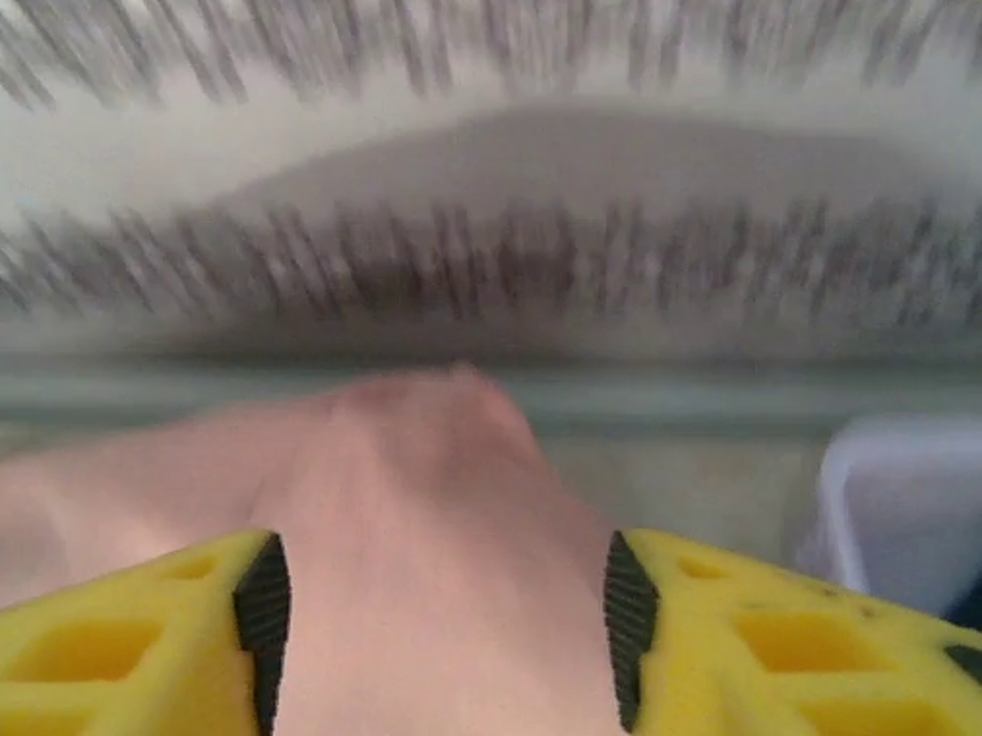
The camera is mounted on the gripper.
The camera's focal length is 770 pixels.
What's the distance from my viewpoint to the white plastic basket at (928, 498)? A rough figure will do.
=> 233 millimeters
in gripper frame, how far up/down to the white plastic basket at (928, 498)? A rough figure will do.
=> down by 90 millimeters
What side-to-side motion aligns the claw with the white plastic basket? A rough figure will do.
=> right by 150 millimeters
